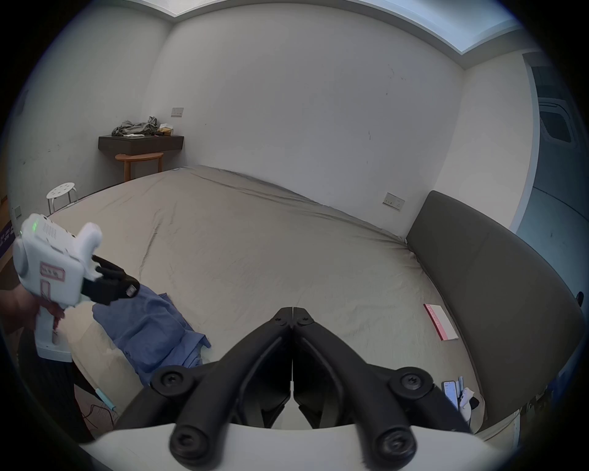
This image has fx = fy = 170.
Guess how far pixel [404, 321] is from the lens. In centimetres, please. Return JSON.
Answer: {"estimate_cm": 50.6}
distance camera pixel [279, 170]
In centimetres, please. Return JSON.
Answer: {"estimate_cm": 133.2}
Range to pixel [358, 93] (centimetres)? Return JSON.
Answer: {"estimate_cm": 95.0}
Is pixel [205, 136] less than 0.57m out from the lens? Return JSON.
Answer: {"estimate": false}
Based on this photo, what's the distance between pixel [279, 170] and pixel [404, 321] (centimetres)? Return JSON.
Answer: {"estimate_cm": 129.0}
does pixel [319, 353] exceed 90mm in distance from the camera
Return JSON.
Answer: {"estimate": false}
